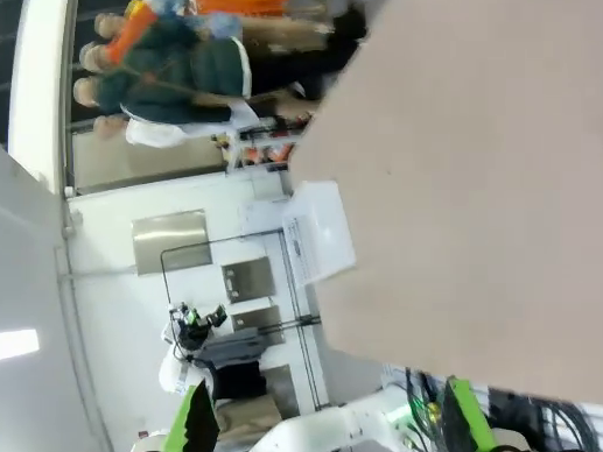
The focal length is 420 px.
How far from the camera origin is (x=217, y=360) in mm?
3788

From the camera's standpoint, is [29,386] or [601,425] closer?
[601,425]

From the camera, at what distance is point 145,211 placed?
13.608ft

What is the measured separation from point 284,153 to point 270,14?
46.74 inches

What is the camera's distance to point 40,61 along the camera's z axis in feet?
12.062

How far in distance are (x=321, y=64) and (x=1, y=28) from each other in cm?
397.0

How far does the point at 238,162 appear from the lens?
3.632 m

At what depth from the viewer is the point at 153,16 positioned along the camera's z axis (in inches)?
76.53

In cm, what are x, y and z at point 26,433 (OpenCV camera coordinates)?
(-186.2, 132.9, 215.5)

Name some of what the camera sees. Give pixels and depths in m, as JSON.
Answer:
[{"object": "basket", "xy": [321, 231], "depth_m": 1.028}]

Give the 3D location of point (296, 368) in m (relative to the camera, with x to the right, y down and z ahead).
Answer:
(-0.055, 1.452, 4.162)

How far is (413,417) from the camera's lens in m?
0.959

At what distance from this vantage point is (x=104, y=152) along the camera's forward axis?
4184mm

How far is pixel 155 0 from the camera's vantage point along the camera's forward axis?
193.3 centimetres

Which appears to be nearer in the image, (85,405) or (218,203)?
(85,405)

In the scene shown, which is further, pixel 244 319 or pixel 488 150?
pixel 244 319

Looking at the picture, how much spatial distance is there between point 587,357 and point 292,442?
732 mm

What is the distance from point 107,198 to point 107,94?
8.354 feet
